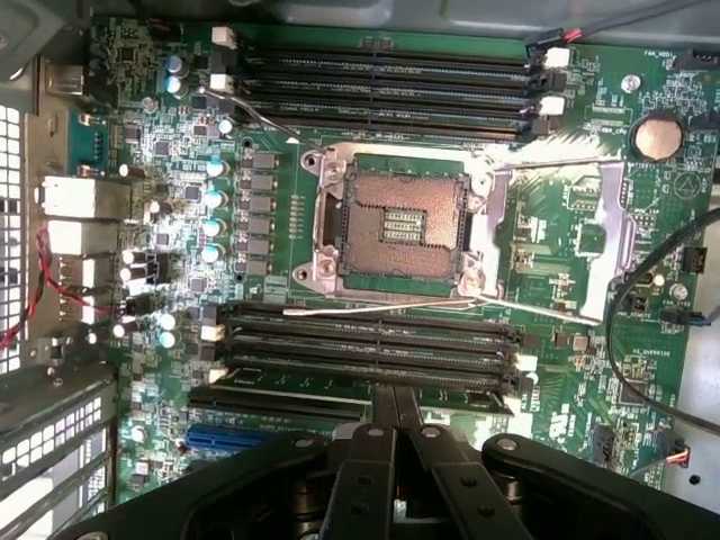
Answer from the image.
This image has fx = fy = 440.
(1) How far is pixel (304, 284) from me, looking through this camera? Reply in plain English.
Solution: Relative to the camera, pixel (304, 284) sits at a depth of 22.1 cm.
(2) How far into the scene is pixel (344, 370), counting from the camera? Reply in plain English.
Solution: From the lens, pixel (344, 370) is about 22.2 cm away.
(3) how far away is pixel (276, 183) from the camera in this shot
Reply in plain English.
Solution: The distance from the camera to pixel (276, 183) comes out to 21.7 cm.
